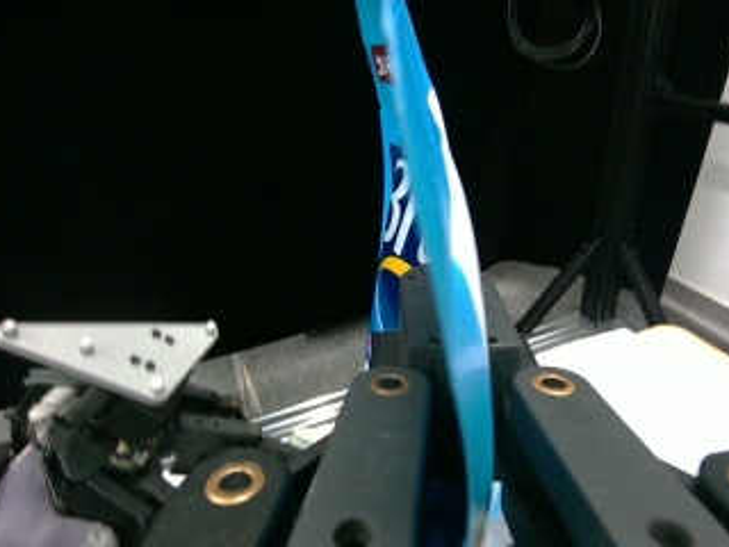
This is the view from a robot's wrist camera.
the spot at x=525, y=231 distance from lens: 5.3 ft.
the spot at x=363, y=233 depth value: 4.6 ft.
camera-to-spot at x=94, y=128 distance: 3.4 ft.
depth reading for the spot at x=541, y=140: 4.7 ft.
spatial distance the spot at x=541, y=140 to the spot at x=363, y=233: 2.0 ft.
